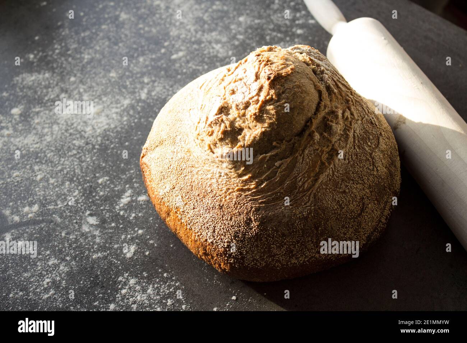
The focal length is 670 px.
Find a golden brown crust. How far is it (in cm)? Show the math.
Location: (278, 169)
Edges: (142, 167), (398, 163)
Size in the image = sqrt((398 - 142)^2 + (167 - 163)^2) = 256 px
True size: about 21.0 cm
Distance = focal length * true size / size in the image = 670 * 21.0 / 256 = 55.0 cm
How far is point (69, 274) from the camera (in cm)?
61.2
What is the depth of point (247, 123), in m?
0.521
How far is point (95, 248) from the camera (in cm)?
62.6
